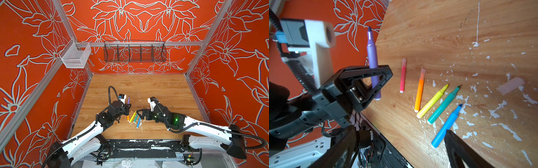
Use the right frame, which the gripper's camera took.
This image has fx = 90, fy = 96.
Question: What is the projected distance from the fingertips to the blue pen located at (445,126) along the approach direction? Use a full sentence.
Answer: The fingertips would come level with the blue pen located at (445,126) after a forward move of 9.7 centimeters.

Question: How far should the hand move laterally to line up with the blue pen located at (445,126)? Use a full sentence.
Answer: The sideways correction needed to align the end effector with the blue pen located at (445,126) is 10.8 centimeters to the right.

